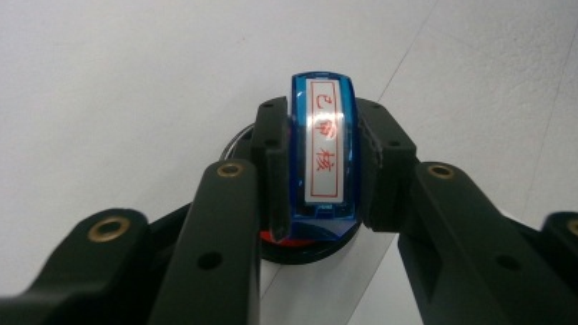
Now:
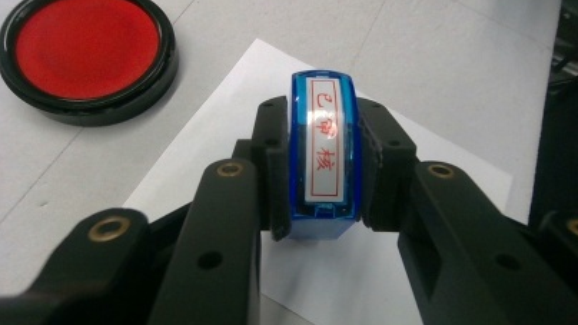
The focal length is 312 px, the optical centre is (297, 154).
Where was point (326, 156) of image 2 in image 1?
moved
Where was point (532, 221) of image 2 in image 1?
out of view
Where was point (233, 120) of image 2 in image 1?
hidden
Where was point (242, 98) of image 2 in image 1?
hidden
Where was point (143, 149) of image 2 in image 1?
[339, 293]
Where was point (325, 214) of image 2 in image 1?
on the gripper
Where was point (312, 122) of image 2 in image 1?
moved
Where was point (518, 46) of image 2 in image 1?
out of view
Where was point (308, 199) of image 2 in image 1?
moved
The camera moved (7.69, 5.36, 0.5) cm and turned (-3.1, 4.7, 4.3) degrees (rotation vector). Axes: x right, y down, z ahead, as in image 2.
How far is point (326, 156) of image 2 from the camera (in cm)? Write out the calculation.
Same point in image 1: it moved, so can't triangulate
Depth by eye ≈ 8.4 cm
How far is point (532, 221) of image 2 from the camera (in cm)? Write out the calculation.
Same point in image 1: out of view, so can't triangulate
Depth by eye ≈ 15.1 cm
